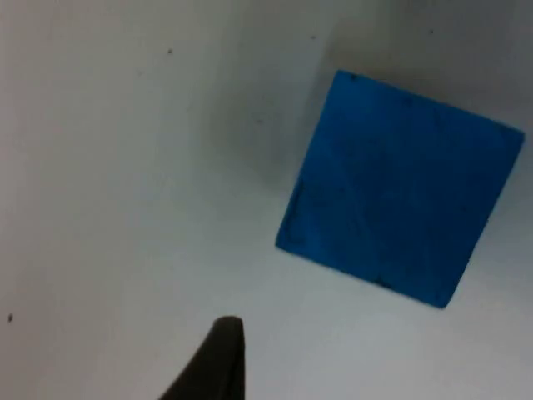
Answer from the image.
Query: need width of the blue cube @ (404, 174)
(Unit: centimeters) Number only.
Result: 4.9
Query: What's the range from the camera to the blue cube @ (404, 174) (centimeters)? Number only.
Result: 13.2
